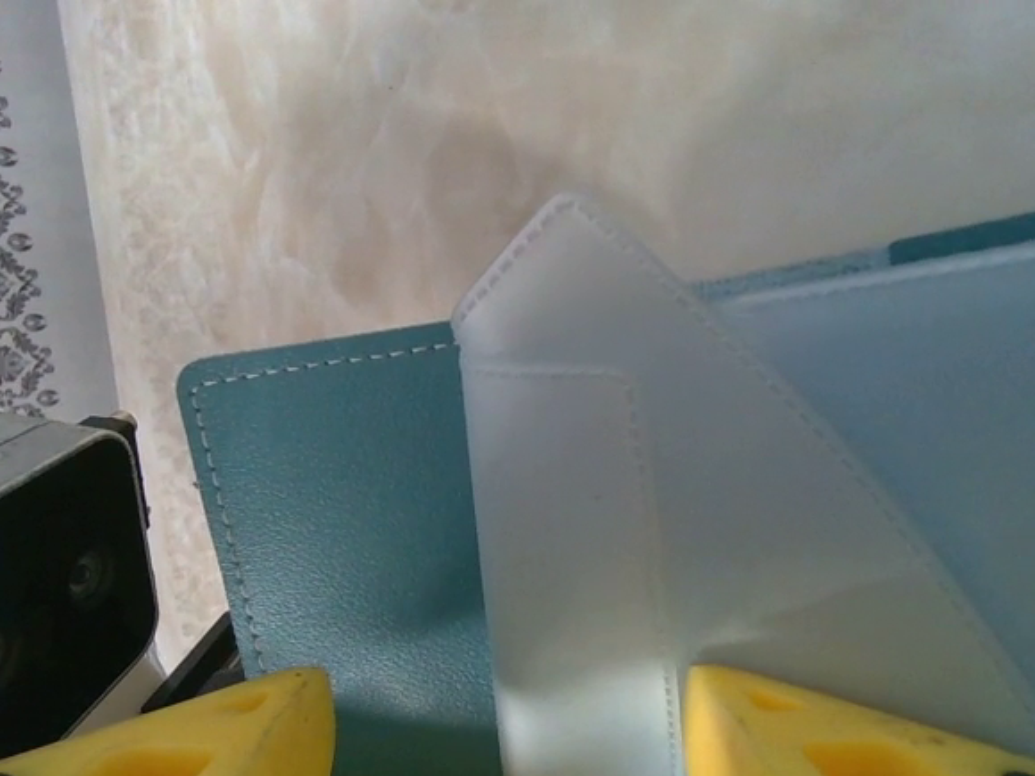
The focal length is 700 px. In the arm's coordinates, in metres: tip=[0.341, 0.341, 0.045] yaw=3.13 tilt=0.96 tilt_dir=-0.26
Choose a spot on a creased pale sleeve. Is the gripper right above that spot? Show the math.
Creased pale sleeve: at (593, 536)
Spot straight below the gripper: (530, 691)
Offset right in the image ≈ 0.007 m
Offset up in the image ≈ 0.023 m
Image right, in the arm's axes = (cos(yaw), sin(yaw)) = (cos(3.13), sin(3.13)) = (-1.000, 0.012)
Image up, in the arm's axes = (-sin(yaw), cos(yaw)) = (-0.012, -1.000)
Move = offset right × image right + offset up × image up = 0.007 × (-1.000, 0.012) + 0.023 × (-0.012, -1.000) = (-0.007, -0.023) m
New position = tip + move = (0.341, 0.341) + (-0.007, -0.023) = (0.334, 0.318) m
Distance to move = √((-0.007)² + (-0.023)²) = 0.024 m
Lined up (within 0.02 m)? 0.024 ≥ 0.02, so no
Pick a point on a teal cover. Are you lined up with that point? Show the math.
Teal cover: at (343, 553)
Spot straight below the gripper: (530, 691)
Offset right in the image ≈ -0.021 m
Offset up in the image ≈ 0.017 m
Image right, in the arm's axes = (cos(yaw), sin(yaw)) = (cos(3.13), sin(3.13)) = (-1.000, 0.012)
Image up, in the arm's axes = (-sin(yaw), cos(yaw)) = (-0.012, -1.000)
Move = offset right × image right + offset up × image up = -0.021 × (-1.000, 0.012) + 0.017 × (-0.012, -1.000) = (0.021, -0.017) m
New position = tip + move = (0.341, 0.341) + (0.021, -0.017) = (0.362, 0.324) m
Distance to move = √(0.021² + (-0.017)²) = 0.027 m
Lined up (within 0.02 m)? 0.027 ≥ 0.02, so no
